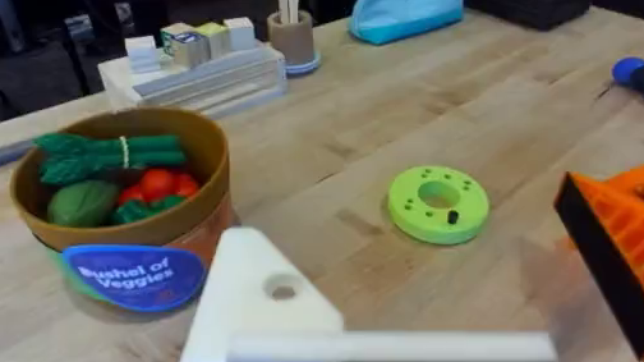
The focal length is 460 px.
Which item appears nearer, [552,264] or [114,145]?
[114,145]

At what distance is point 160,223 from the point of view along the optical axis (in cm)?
27.7

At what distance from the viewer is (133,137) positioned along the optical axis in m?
0.35

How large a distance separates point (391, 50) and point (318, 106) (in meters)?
0.20

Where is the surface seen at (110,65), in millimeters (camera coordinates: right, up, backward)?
(-240, 131, -537)

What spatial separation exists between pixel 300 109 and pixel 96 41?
2.59 m

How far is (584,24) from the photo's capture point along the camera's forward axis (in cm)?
79.1

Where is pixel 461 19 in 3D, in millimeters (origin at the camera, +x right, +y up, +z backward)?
(245, 282, -798)

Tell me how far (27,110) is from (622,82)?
242.7cm

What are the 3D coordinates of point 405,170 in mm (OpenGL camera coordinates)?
(85, 11, -470)

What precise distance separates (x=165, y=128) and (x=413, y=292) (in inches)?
9.21

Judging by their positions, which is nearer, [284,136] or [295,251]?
[295,251]

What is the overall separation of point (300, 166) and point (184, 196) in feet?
0.51

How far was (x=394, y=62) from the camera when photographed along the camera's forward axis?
2.183ft

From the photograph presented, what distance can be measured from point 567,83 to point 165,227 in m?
0.57

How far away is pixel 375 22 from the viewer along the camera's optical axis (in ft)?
2.30

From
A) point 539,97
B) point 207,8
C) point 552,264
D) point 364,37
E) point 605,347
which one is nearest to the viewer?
point 605,347

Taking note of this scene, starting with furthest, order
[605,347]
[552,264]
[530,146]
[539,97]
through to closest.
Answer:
[539,97], [530,146], [552,264], [605,347]

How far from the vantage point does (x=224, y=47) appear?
554 mm

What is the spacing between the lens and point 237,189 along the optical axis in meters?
0.45

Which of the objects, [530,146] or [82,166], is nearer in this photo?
[82,166]

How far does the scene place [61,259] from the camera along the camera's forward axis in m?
0.29

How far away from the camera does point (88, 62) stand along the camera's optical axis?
8.226ft
